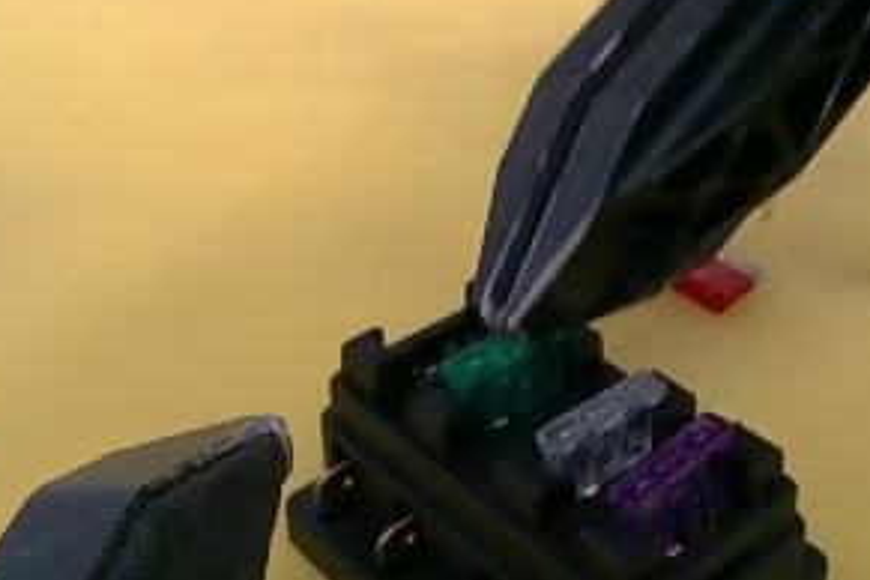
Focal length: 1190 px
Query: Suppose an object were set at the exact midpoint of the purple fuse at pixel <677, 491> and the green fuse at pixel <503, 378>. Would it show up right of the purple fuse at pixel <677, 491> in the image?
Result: No.
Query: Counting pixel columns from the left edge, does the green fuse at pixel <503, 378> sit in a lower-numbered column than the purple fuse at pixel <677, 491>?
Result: Yes.
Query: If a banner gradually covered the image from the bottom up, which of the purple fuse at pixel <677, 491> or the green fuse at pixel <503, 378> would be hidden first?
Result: The purple fuse.
